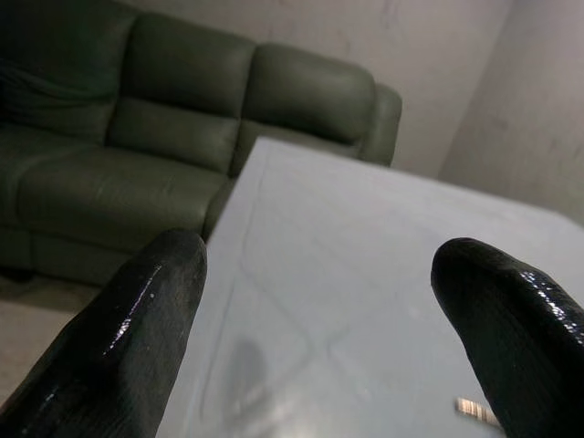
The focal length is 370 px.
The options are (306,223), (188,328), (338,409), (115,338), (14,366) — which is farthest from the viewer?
(14,366)

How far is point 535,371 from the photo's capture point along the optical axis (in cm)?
6.4

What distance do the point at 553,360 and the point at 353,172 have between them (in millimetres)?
689

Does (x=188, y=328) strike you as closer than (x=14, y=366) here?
Yes

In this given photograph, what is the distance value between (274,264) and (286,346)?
0.102m

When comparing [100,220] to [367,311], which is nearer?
[367,311]

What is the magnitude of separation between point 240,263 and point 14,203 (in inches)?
35.52

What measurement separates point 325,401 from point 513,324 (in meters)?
0.164

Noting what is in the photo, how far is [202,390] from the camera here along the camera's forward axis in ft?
0.635

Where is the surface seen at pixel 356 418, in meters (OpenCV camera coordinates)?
(0.033, 0.110, 0.203)

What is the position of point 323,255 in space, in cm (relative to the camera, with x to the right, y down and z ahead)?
(2.8, 3.7, 37.6)

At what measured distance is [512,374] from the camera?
70 mm

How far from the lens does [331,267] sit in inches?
14.01

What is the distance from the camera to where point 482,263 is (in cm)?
8.1

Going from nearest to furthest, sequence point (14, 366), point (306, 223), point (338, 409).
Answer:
1. point (338, 409)
2. point (306, 223)
3. point (14, 366)

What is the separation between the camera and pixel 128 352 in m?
0.059

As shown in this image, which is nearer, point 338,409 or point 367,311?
point 338,409

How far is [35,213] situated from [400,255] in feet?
3.089

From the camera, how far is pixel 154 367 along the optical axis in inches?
2.72

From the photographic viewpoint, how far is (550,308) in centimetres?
6.5

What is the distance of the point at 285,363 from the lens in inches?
8.94

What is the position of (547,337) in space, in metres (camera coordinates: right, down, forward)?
(0.042, 0.020, 0.062)

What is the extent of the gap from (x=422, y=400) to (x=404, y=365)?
0.028 meters
